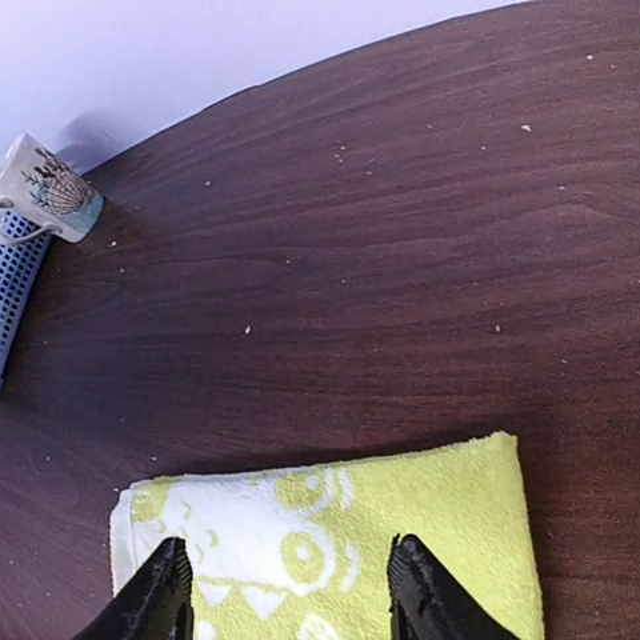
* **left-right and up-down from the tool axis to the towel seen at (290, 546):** right: 0.2 centimeters, down: 8.7 centimeters
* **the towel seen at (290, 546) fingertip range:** 11.2 centimeters
